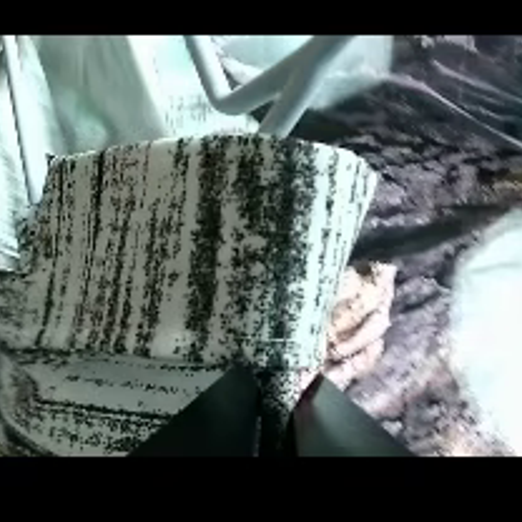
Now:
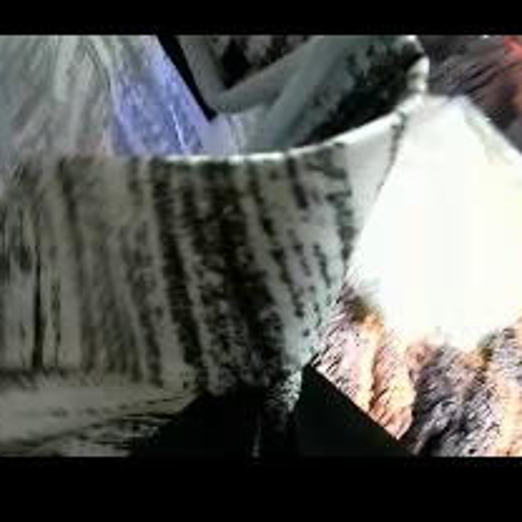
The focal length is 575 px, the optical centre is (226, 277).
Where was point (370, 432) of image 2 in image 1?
on the gripper
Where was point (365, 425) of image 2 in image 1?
on the gripper
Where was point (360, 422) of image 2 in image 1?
on the gripper
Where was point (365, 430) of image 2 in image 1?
on the gripper
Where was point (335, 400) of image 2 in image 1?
on the gripper
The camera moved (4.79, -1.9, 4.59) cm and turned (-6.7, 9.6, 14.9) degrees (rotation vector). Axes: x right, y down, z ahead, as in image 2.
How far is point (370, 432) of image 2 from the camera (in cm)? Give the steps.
In image 1: it moves with the camera, so can't triangulate
Depth by eye ≈ 11.3 cm
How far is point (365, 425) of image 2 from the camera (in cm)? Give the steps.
In image 1: it moves with the camera, so can't triangulate
Depth by eye ≈ 11.6 cm
